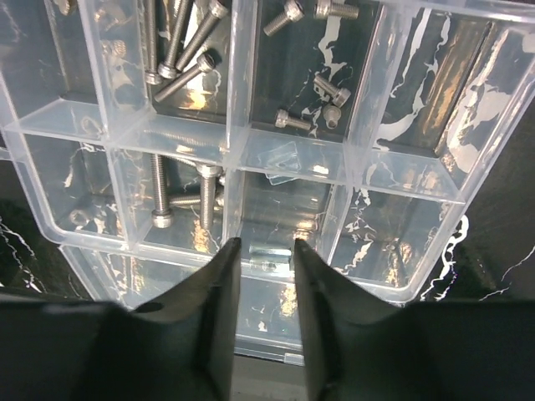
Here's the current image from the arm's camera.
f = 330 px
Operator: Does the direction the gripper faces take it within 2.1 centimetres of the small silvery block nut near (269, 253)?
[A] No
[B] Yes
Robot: A
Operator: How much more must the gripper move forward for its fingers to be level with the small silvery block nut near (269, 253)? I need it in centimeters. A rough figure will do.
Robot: 2 centimetres.
